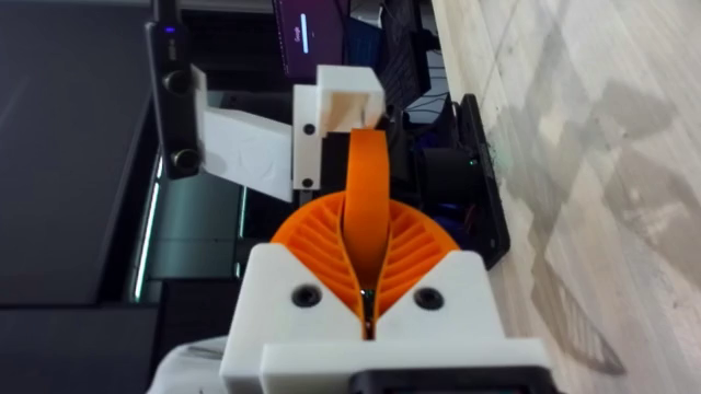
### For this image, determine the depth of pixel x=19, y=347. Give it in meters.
2.26

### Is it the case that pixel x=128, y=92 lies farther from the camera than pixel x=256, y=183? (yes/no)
Yes

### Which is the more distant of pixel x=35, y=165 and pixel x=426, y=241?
pixel x=35, y=165

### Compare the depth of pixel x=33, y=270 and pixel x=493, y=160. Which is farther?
pixel x=33, y=270

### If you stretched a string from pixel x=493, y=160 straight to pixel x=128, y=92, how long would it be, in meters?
3.30

